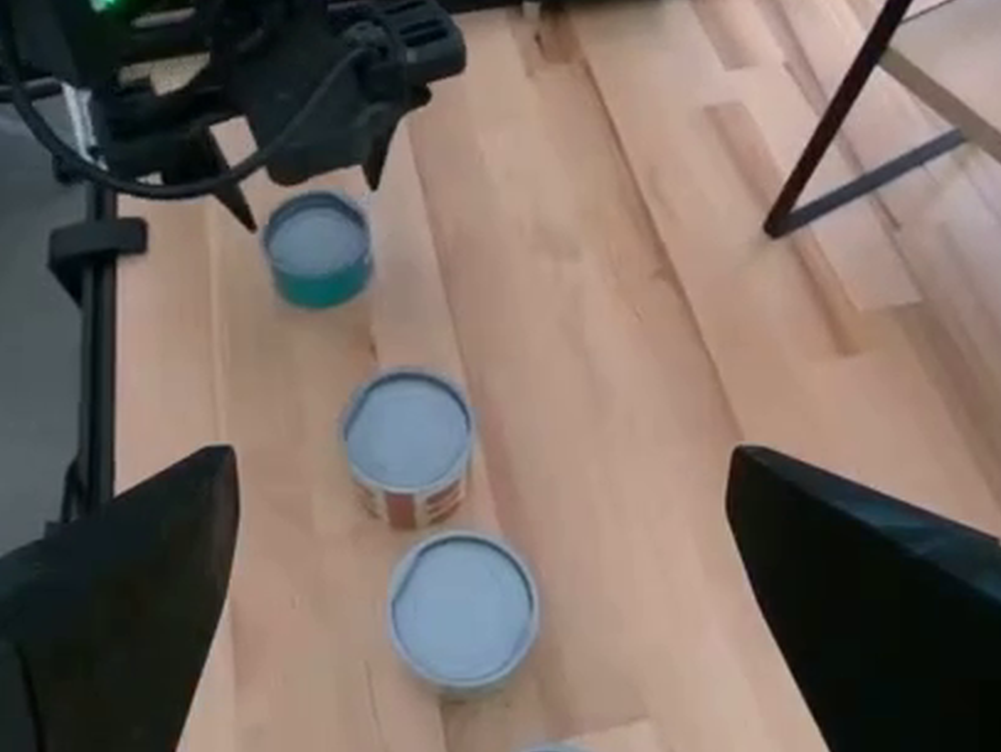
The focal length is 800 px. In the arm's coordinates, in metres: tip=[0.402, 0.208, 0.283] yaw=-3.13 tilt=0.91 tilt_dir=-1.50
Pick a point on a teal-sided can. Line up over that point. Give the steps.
Teal-sided can: at (319, 232)
Spot straight below the gripper: (489, 715)
Error right in the picture ≈ -0.089 m
Error up in the picture ≈ 0.254 m
Picture right, in the arm's axes = (cos(yaw), sin(yaw)) = (cos(-3.13), sin(-3.13)) = (-1.000, -0.012)
Picture up, in the arm's axes = (-sin(yaw), cos(yaw)) = (0.012, -1.000)
Move = error right × picture right + error up × picture up = -0.089 × (-1.000, -0.012) + 0.254 × (0.012, -1.000) = (0.092, -0.253) m
New position = tip + move = (0.402, 0.208) + (0.092, -0.253) = (0.494, -0.045) m
Distance to move = √(0.092² + (-0.253)²) = 0.269 m
Lined up before the move (within 0.02 m)? 0.269 ≥ 0.02, so no
